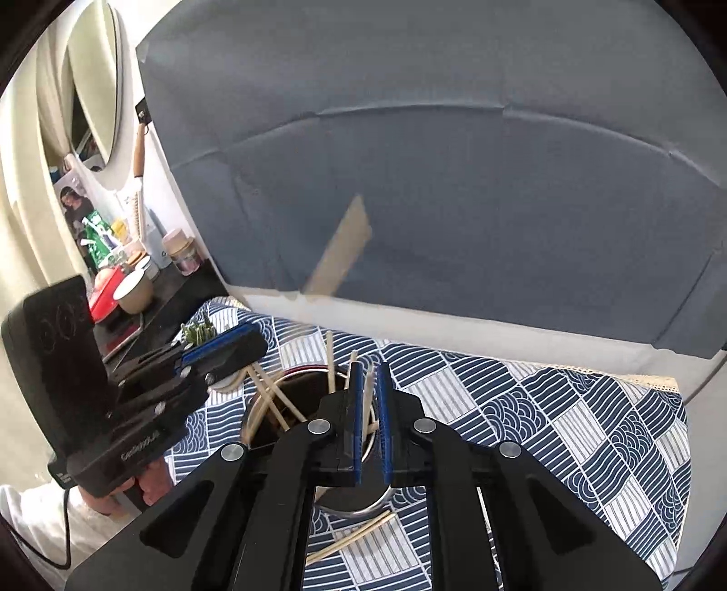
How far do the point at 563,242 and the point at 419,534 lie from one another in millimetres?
379

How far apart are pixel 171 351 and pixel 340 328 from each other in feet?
1.305

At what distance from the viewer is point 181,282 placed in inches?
21.55

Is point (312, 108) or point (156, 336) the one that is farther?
point (156, 336)

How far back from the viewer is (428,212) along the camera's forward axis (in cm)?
32.5

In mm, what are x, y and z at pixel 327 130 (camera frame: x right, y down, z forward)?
(-42, -209, 291)

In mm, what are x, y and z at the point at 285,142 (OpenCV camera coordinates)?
(-103, -213, 320)

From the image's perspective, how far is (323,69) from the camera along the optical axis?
0.767ft

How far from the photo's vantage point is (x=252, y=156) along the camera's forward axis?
0.352 metres

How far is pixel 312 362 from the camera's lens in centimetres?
42.3

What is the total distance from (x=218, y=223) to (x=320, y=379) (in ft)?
1.414

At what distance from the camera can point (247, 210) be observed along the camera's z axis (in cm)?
43.6

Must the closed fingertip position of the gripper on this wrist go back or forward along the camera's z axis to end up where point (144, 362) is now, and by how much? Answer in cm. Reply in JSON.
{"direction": "forward", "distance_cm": 2.2}

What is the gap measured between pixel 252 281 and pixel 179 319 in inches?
7.75

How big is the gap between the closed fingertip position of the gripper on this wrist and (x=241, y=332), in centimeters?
7.6

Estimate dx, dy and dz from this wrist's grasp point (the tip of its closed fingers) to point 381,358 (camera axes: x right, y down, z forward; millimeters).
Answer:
(27, 47, 279)

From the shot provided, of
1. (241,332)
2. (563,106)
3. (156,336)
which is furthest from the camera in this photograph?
(156,336)

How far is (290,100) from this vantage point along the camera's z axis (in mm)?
273

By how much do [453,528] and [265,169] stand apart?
0.434 meters

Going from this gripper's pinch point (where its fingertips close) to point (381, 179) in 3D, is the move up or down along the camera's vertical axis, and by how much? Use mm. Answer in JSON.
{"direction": "up", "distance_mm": 186}

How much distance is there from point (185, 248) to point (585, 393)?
31.48 inches

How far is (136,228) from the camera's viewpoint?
41.6cm

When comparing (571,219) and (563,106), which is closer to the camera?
(563,106)

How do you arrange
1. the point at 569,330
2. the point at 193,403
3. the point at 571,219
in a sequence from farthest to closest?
the point at 569,330
the point at 571,219
the point at 193,403

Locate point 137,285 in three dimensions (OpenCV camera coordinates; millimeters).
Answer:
(-488, -38, 464)

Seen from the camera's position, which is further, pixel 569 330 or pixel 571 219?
pixel 569 330

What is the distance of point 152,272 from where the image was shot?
23.23 inches
